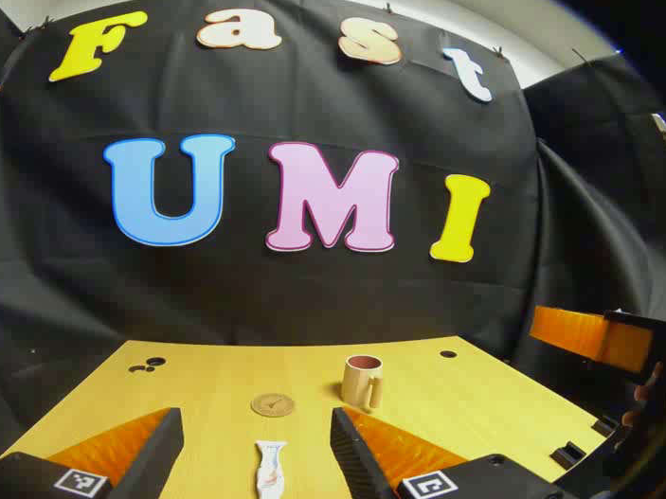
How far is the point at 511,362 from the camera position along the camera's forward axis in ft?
3.17

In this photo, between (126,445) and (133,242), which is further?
(133,242)

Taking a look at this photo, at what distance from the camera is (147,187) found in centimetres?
65.1

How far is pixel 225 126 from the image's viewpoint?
698mm

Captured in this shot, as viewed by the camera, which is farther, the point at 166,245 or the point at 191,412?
the point at 166,245

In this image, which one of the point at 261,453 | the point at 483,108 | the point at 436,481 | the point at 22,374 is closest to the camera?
the point at 436,481

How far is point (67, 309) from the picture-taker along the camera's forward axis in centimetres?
59.5

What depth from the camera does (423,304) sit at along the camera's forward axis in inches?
36.58

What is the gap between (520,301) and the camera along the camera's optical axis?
1.03 meters

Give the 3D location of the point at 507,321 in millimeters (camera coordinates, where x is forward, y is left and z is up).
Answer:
(1035, -712, -288)

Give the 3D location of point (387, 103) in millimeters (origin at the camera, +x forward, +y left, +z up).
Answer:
(814, -187, 496)

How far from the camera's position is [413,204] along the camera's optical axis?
2.839ft

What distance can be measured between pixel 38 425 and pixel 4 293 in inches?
19.24

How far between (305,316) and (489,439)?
1.999 feet

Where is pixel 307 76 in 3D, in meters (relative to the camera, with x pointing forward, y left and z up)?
(0.742, 0.038, 0.567)

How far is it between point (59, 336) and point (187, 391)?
473mm

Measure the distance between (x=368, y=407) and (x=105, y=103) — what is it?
3.574ft

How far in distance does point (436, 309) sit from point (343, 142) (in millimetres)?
641

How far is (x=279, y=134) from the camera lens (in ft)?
2.44

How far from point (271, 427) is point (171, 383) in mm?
259

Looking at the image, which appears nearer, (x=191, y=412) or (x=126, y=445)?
(x=126, y=445)

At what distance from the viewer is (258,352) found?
762mm

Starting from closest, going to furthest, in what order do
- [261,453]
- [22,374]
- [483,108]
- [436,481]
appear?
[436,481]
[261,453]
[22,374]
[483,108]
